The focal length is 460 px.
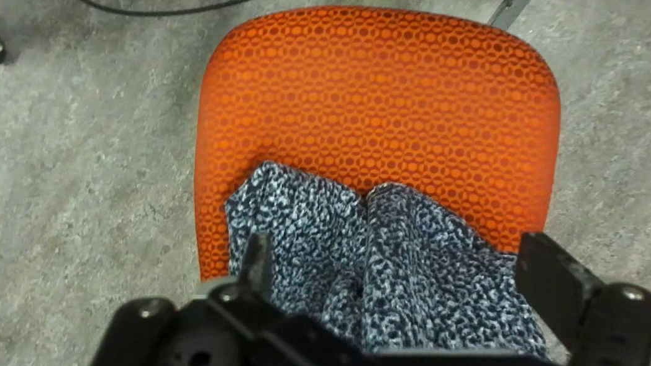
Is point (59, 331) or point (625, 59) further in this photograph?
point (59, 331)

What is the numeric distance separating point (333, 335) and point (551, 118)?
62.0 centimetres

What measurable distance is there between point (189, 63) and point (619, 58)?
0.999 m

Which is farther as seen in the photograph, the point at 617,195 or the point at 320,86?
the point at 617,195

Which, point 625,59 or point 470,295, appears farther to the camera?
point 625,59

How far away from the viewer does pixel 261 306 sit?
4.29 inches

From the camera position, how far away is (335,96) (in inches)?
25.31

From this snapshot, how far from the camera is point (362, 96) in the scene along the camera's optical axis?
643 mm

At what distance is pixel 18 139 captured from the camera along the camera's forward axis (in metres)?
1.167

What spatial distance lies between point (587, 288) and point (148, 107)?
46.24 inches

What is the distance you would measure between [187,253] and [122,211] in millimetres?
209

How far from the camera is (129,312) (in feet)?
0.339

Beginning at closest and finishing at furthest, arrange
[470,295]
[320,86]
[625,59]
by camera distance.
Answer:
[470,295] → [320,86] → [625,59]

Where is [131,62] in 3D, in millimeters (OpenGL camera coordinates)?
(-488, 303, -1127)

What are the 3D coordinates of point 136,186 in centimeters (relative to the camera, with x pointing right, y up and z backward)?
(-50.8, -1.0, -119.9)

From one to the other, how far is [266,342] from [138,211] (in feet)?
4.036

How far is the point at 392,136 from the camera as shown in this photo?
0.649 meters

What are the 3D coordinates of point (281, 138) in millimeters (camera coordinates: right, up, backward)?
(-63, 64, -653)

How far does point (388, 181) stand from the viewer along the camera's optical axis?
0.662 metres

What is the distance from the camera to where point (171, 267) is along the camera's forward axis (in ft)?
4.107

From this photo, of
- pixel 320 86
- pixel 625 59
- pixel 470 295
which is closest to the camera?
pixel 470 295

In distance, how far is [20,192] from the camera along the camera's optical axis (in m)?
1.200

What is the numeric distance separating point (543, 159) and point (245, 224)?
1.342 feet
